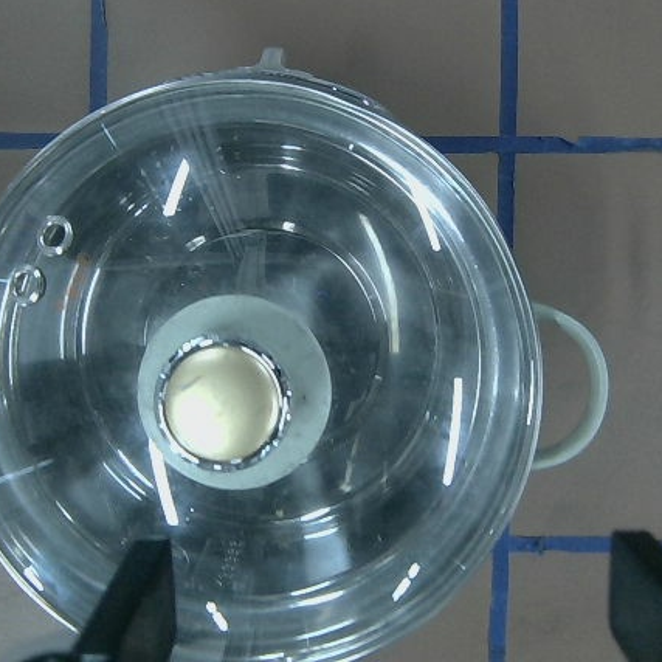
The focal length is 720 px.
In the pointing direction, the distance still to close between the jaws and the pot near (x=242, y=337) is 7.9 centimeters.
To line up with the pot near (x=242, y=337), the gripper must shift left.
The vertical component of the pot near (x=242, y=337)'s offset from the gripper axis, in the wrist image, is 3.6 centimeters up.
